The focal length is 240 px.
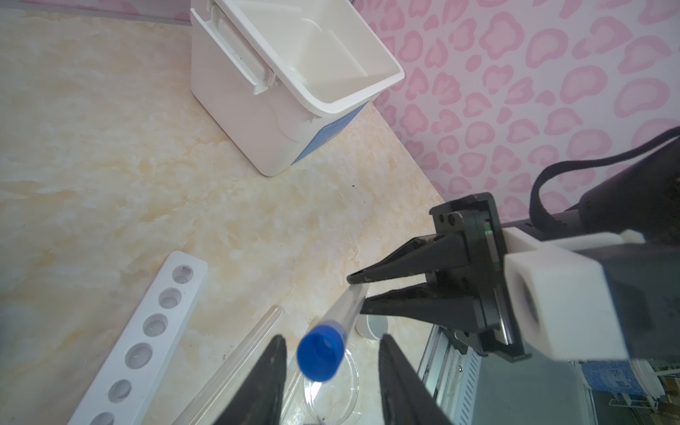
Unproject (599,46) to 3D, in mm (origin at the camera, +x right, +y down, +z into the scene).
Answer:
(553, -317, 489)

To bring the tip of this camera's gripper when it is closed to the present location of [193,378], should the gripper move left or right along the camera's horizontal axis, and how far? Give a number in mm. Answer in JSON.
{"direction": "left", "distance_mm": 137}

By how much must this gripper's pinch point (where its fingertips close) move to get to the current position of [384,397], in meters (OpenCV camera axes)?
(0.020, 0.013, -0.007)

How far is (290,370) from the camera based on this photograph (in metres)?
0.29

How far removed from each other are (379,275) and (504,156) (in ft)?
2.26

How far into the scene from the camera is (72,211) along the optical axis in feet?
0.79

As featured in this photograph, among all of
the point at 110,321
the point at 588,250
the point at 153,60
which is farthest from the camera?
the point at 153,60

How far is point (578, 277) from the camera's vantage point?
80 mm

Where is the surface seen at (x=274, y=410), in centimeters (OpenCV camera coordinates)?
(-1.8, 6.0, 7.7)

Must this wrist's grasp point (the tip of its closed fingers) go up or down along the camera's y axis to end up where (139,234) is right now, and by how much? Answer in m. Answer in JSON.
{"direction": "up", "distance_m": 0.027}

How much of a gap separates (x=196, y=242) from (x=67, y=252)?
0.356ft

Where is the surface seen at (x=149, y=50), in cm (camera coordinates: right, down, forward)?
(-28.3, -23.6, 37.2)

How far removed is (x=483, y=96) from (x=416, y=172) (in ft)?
0.80

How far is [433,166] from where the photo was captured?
0.77 metres

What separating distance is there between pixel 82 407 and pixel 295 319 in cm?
20.1

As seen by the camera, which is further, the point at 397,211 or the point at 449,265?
the point at 397,211

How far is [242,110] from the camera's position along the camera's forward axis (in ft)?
1.07

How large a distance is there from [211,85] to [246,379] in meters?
0.37

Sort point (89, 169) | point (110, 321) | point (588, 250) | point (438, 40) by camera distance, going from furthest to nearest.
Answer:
point (438, 40) → point (89, 169) → point (110, 321) → point (588, 250)

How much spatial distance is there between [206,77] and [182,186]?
148 mm

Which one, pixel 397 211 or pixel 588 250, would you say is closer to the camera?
pixel 588 250

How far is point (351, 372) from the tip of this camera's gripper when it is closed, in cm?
28.8

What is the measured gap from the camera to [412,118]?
0.75 m

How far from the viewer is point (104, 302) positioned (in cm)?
22.6

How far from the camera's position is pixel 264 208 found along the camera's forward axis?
0.37 meters

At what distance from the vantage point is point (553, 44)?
0.52 meters

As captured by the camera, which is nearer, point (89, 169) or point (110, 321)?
point (110, 321)
